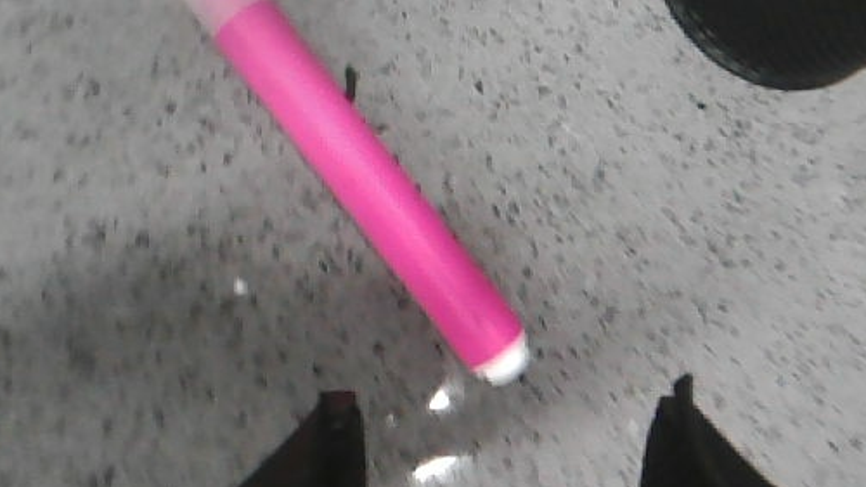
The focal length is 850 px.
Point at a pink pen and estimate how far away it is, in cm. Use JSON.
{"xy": [258, 40], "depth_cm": 18.4}
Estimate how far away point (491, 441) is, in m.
0.204
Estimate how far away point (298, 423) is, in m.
0.190
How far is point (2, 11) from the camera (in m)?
0.180
